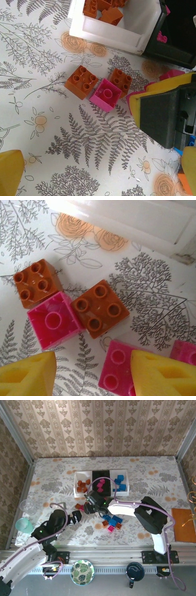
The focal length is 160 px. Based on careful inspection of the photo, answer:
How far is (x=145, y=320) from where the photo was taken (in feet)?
0.409

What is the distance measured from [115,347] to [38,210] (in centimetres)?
15.6

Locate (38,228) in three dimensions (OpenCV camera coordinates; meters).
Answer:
(-0.061, -0.071, 0.159)

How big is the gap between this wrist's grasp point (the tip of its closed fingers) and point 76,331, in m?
0.023

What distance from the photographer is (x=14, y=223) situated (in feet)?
0.544

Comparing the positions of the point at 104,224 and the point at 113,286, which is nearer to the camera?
the point at 104,224

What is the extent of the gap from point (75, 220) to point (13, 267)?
77 mm

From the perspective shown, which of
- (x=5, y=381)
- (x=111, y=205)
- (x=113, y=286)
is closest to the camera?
(x=5, y=381)

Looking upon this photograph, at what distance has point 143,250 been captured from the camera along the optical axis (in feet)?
0.444

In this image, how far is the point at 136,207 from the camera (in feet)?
0.325

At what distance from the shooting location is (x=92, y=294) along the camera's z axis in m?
0.116

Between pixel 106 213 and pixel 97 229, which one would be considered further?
pixel 97 229

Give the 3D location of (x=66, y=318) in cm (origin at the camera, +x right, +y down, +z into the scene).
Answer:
(-2.3, 1.5, 11.5)

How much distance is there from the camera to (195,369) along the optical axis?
6.8 cm

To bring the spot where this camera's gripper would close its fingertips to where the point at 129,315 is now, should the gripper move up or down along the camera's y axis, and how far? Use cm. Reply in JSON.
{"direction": "up", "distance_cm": 2.2}

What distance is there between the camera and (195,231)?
0.088 metres

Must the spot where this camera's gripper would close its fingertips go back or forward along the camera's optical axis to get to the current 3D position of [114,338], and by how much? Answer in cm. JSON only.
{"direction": "forward", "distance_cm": 3.3}

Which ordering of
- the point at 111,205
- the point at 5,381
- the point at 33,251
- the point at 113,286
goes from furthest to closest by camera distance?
the point at 33,251
the point at 113,286
the point at 111,205
the point at 5,381

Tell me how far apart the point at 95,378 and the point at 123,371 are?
3.4 centimetres

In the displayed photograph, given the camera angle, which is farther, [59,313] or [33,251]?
[33,251]

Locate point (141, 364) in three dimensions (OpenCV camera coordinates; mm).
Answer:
(21, 32, 77)

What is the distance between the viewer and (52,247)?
0.152m

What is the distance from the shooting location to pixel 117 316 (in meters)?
0.106

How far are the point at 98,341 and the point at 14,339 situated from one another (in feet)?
0.254

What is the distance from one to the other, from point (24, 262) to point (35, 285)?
4.5 cm

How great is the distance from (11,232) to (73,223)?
69mm

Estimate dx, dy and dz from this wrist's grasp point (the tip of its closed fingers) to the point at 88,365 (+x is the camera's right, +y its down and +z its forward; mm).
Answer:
(-5, 18, 33)
